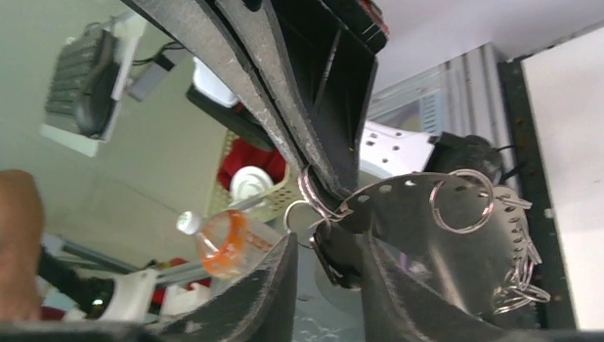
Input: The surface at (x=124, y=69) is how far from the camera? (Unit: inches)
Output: Around 20.5 inches.
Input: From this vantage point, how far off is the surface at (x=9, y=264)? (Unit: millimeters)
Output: Around 771 millimeters.
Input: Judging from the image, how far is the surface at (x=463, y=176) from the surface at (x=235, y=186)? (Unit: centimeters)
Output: Around 71.7 centimeters.
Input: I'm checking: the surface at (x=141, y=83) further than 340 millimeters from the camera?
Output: Yes.
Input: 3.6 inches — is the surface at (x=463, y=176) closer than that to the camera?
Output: No.
